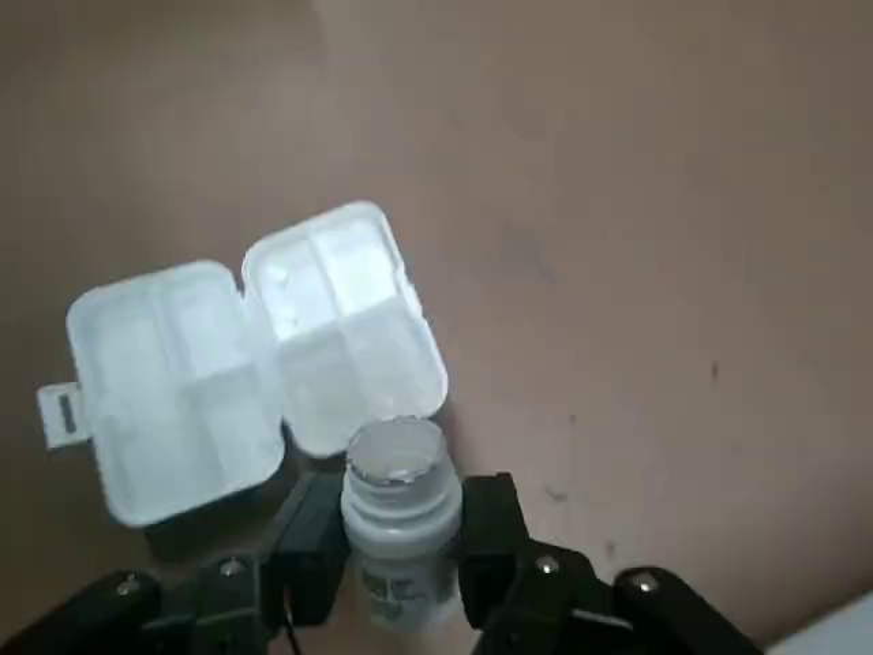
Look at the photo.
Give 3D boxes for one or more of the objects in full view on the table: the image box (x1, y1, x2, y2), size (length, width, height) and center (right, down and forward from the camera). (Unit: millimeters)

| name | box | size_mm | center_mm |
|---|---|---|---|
| white plastic pill organizer | [38, 202, 447, 527] | [160, 108, 34] | [-85, 14, 244] |

